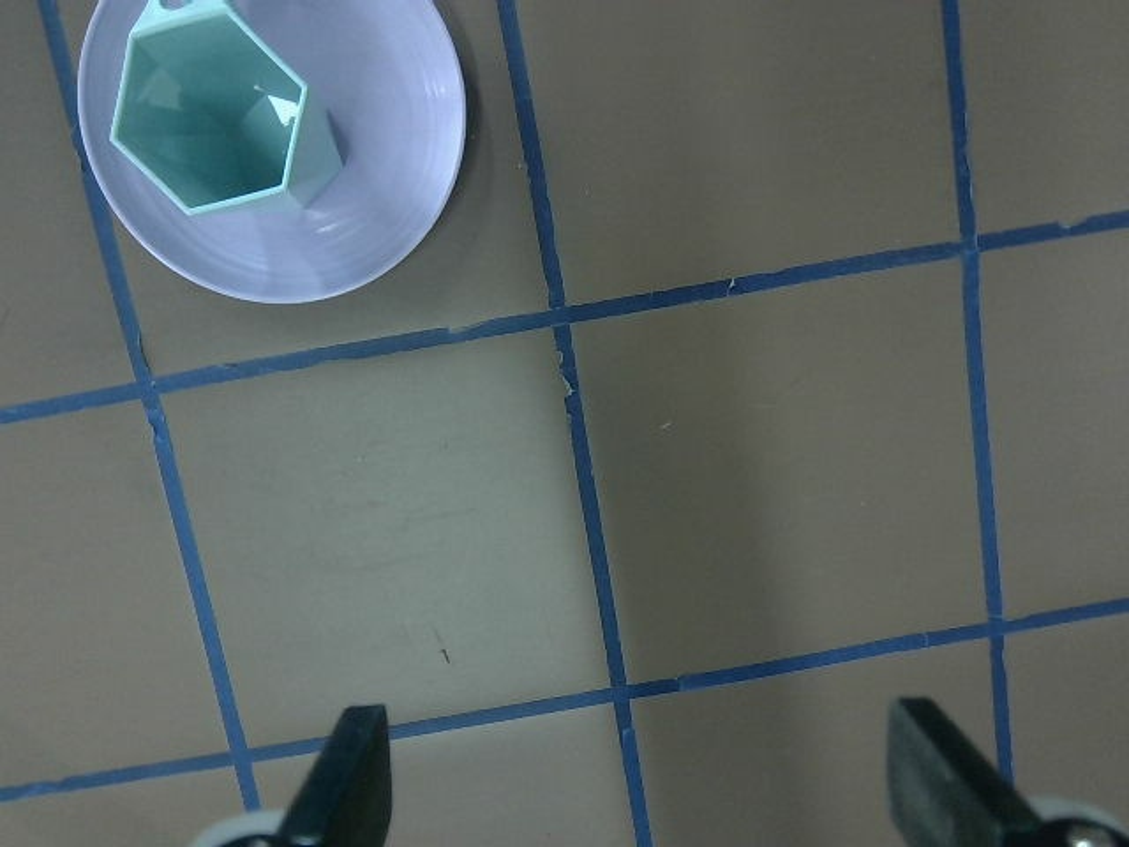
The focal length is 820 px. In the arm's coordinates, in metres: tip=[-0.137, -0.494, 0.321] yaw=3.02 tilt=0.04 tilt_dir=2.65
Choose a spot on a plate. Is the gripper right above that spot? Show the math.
Plate: at (378, 60)
Spot straight below the gripper: (573, 453)
Offset right in the image ≈ -0.101 m
Offset up in the image ≈ 0.220 m
Image right, in the arm's axes = (cos(yaw), sin(yaw)) = (cos(3.02), sin(3.02)) = (-0.993, 0.121)
Image up, in the arm's axes = (-sin(yaw), cos(yaw)) = (-0.121, -0.993)
Move = offset right × image right + offset up × image up = -0.101 × (-0.993, 0.121) + 0.220 × (-0.121, -0.993) = (0.074, -0.231) m
New position = tip + move = (-0.137, -0.494) + (0.074, -0.231) = (-0.063, -0.725) m
Length of the move = √(0.074² + (-0.231)²) = 0.243 m
Lined up (within 0.02 m)? 0.243 ≥ 0.02, so no
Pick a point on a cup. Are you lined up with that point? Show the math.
Cup: at (221, 124)
Spot straight below the gripper: (573, 453)
Offset right in the image ≈ -0.185 m
Offset up in the image ≈ 0.187 m
Image right, in the arm's axes = (cos(yaw), sin(yaw)) = (cos(3.02), sin(3.02)) = (-0.993, 0.121)
Image up, in the arm's axes = (-sin(yaw), cos(yaw)) = (-0.121, -0.993)
Move = offset right × image right + offset up × image up = -0.185 × (-0.993, 0.121) + 0.187 × (-0.121, -0.993) = (0.161, -0.208) m
New position = tip + move = (-0.137, -0.494) + (0.161, -0.208) = (0.024, -0.702) m
Length of the move = √(0.161² + (-0.208)²) = 0.263 m
Lined up (within 0.02 m)? 0.263 ≥ 0.02, so no
